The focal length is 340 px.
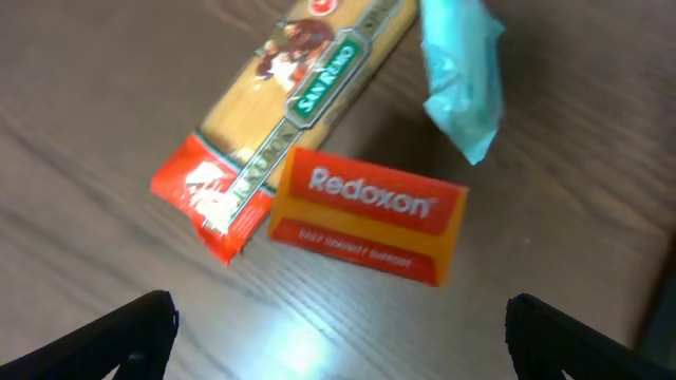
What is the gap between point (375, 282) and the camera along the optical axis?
0.864ft

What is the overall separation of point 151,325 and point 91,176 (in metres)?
0.282

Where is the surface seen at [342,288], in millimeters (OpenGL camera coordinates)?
(2, -76, -266)

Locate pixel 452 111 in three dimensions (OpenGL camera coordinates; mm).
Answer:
(68, 48, -208)

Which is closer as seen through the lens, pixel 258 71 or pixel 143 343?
pixel 143 343

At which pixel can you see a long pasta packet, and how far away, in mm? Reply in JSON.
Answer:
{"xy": [286, 117], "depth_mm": 249}

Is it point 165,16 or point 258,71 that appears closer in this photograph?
point 258,71

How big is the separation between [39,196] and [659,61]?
52.0 centimetres

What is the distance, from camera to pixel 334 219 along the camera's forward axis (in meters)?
0.125

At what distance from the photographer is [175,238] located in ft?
0.942

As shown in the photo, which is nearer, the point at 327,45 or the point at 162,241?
the point at 327,45

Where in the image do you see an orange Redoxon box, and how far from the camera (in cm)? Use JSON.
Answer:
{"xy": [370, 215], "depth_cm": 12.4}

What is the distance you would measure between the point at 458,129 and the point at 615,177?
13.1 centimetres

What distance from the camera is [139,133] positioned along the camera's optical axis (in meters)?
0.300

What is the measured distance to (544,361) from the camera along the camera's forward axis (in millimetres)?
80

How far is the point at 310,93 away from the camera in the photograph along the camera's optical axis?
248 mm

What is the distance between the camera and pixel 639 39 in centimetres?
25.3

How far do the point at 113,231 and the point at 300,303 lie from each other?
0.176 metres

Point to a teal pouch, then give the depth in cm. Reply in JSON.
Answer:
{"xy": [464, 74], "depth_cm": 21.1}

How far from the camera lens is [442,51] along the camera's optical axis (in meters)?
0.218
